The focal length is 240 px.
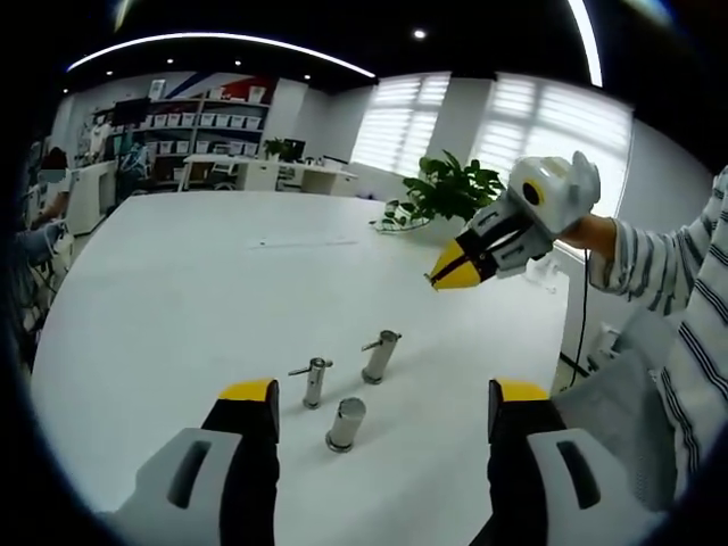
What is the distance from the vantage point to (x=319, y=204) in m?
0.953

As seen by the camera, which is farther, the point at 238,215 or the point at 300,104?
the point at 300,104

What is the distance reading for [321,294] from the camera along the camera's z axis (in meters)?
0.381

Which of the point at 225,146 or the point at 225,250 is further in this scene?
the point at 225,146

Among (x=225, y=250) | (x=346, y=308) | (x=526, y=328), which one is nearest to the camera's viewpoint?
(x=346, y=308)

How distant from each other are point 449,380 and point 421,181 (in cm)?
71.5

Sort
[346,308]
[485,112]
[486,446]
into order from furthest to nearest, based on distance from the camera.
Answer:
[485,112]
[346,308]
[486,446]

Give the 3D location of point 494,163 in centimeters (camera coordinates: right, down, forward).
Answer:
(126.2, -126.2, 221.6)

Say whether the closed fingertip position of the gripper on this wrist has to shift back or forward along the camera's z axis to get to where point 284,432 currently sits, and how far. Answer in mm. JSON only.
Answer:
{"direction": "forward", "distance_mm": 53}

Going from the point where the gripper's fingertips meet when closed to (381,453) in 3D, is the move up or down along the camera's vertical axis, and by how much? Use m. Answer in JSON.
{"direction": "down", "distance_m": 0.100}

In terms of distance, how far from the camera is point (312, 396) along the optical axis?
19.4 centimetres

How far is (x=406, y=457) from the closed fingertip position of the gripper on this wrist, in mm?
125

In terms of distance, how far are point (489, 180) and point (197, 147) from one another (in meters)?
4.946

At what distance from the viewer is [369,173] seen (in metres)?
3.644

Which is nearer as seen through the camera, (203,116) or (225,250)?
(225,250)

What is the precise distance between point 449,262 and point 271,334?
0.222 m

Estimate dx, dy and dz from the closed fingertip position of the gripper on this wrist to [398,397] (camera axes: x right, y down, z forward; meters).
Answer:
(0.018, 0.073, 0.128)

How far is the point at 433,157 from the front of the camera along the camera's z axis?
108.12 inches

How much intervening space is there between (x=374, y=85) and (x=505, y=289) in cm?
455.6

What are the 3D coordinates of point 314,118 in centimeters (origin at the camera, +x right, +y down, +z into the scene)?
(-146.5, -362.9, 448.8)

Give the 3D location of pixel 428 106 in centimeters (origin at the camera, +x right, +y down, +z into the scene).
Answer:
(69.8, -243.7, 274.1)

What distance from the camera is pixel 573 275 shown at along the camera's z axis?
169.7 centimetres

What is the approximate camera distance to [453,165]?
0.817 m

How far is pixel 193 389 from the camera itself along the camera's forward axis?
0.163m

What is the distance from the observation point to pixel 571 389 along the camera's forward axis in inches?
9.95

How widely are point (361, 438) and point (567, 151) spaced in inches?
107.51

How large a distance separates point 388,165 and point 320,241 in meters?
3.287
